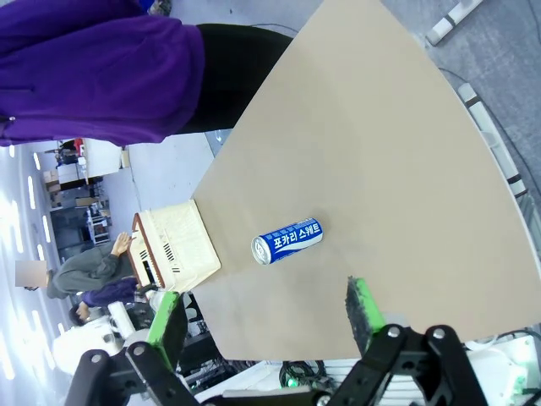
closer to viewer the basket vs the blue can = the blue can
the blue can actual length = 139 millimetres
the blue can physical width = 49 millimetres
